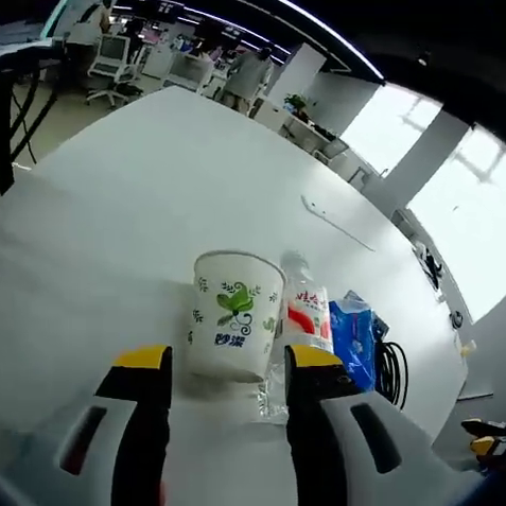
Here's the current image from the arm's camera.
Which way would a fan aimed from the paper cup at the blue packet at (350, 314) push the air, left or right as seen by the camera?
right
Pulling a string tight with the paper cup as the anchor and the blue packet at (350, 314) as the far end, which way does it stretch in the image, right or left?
right
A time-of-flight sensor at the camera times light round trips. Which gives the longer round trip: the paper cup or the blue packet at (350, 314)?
the blue packet
